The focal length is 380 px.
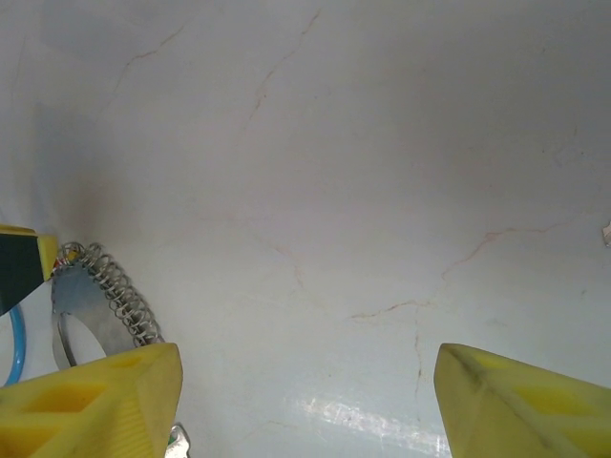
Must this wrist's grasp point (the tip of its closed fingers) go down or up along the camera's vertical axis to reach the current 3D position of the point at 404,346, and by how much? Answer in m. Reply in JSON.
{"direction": "down", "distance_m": 0.027}

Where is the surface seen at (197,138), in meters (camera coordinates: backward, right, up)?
(-0.278, -0.079, 0.067)

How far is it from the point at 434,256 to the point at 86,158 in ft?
1.075

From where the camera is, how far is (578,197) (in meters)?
0.158

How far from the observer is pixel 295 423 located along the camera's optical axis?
224 millimetres

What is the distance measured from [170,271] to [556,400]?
26.2 cm

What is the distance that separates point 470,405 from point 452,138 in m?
0.142

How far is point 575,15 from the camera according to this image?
0.532 feet

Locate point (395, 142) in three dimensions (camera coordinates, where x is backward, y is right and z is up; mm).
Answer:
(-201, 49, 46)

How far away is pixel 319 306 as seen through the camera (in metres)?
0.219

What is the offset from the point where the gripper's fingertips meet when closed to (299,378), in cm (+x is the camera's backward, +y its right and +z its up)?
(-13.0, -0.4, -5.6)

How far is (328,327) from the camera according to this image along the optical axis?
0.216 metres

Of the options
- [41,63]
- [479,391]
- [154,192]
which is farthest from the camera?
[41,63]

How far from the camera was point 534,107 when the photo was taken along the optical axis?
0.168m

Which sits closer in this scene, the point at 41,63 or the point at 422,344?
the point at 422,344

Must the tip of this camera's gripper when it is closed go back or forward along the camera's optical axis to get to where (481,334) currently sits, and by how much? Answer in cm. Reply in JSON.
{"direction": "forward", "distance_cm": 8.1}

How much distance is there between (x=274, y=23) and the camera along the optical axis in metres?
0.246

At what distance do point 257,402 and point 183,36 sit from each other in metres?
0.274

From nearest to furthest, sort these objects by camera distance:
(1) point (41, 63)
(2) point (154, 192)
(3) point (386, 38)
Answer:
1. (3) point (386, 38)
2. (2) point (154, 192)
3. (1) point (41, 63)

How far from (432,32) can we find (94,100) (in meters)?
0.308

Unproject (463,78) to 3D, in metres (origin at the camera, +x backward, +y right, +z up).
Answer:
(-0.184, 0.079, 0.074)

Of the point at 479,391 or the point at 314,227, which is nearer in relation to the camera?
the point at 479,391

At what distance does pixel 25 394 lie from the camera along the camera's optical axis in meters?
0.067

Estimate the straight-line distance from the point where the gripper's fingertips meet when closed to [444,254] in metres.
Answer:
0.116

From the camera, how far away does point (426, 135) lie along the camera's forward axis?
0.631ft

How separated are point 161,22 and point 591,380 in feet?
1.194

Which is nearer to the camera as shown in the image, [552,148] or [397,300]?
[552,148]
